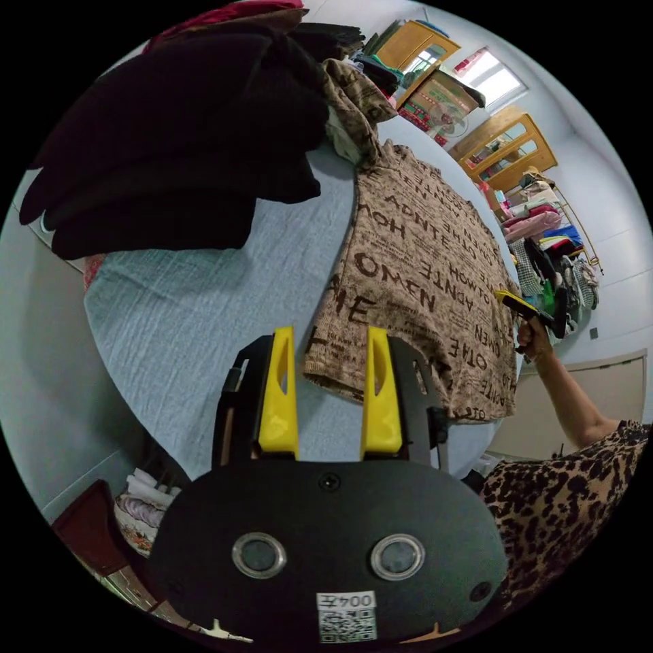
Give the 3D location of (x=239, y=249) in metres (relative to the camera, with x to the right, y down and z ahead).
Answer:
(-0.098, -0.092, 0.188)

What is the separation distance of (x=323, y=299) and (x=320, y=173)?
0.22m

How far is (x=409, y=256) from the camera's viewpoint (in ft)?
0.91

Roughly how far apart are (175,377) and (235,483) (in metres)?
0.16

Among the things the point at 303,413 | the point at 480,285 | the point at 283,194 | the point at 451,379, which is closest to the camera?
the point at 283,194

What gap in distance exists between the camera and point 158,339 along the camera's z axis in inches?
5.77

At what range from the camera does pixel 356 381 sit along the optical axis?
20.1 cm

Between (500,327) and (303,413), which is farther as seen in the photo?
(500,327)

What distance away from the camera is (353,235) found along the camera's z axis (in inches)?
9.15

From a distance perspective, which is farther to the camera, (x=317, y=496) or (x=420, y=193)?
(x=420, y=193)

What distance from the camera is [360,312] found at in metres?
0.22

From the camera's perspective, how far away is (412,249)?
0.28 meters

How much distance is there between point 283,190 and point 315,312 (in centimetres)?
12.6

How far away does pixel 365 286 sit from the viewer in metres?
0.23

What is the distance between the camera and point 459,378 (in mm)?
287

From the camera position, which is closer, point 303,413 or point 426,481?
point 426,481

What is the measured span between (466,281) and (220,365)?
1.527 ft

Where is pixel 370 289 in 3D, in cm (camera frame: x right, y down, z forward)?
(5.0, -5.3, 22.7)

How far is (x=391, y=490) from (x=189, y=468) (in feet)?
0.70

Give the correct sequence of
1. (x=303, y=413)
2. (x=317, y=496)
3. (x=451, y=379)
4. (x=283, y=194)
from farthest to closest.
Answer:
(x=451, y=379), (x=303, y=413), (x=283, y=194), (x=317, y=496)

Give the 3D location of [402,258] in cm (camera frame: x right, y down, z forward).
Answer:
(11.1, -11.4, 26.8)

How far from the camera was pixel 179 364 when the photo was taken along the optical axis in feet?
0.50

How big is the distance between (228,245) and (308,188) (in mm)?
91
